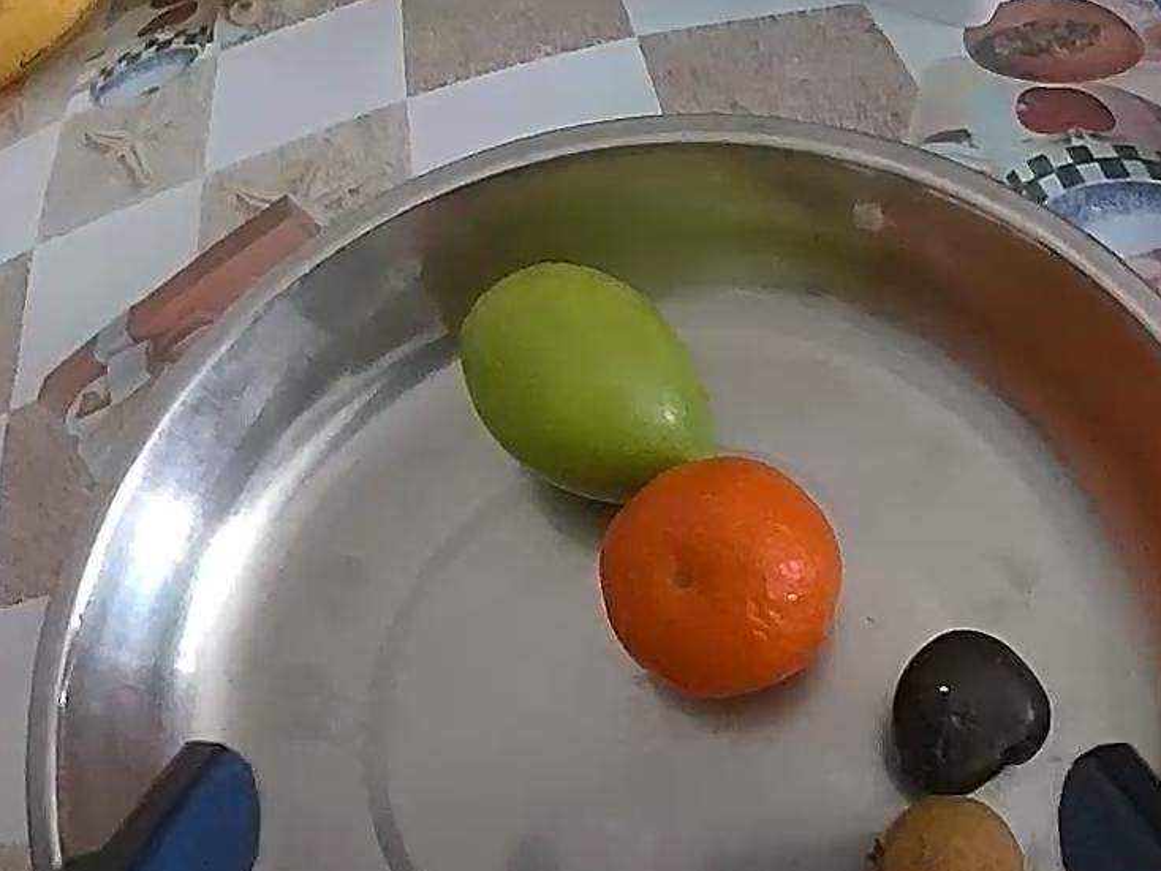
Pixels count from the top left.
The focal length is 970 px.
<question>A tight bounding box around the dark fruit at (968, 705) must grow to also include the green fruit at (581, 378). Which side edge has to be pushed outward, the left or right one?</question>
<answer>left</answer>
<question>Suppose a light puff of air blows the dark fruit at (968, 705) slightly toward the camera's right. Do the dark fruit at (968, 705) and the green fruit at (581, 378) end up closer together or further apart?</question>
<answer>further apart</answer>
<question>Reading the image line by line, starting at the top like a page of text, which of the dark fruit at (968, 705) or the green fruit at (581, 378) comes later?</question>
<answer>the dark fruit</answer>
